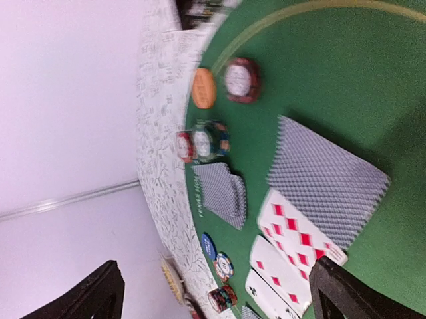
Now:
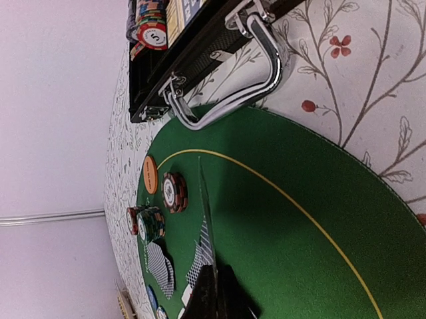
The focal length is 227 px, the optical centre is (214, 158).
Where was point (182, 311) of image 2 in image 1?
[256, 240]
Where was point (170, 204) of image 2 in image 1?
[241, 92]
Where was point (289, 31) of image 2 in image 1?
out of view
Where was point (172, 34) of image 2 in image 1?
out of view
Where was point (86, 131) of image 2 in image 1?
[112, 92]
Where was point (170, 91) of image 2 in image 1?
out of view
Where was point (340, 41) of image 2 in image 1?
out of view
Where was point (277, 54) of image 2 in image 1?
out of view
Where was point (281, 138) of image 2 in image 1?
out of view
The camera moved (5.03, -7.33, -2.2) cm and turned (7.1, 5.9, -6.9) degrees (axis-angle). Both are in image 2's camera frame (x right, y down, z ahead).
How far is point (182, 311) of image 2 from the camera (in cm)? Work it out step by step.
In image 1: (256, 240)
Lens distortion: too large to triangulate
Depth by eye ≈ 23.8 cm
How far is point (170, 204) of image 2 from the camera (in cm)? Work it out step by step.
In image 1: (241, 92)
Lens distortion: small
With the camera's turn undone = (241, 92) rotated by (-7.1, -5.9, 6.9) degrees = (223, 124)
Disparity in y = 124 − 204 = -80 px
Pixels from centre = 124 − 158 = -34 px
Depth = (focal length × move down − pixels from centre × move ahead) / disparity = (227 × (-7.33) − (-34) × (-2.2)) / (-80) = (-1663.91 − 74.8) / (-80) = -1738.71 / (-80) = 21.7 cm
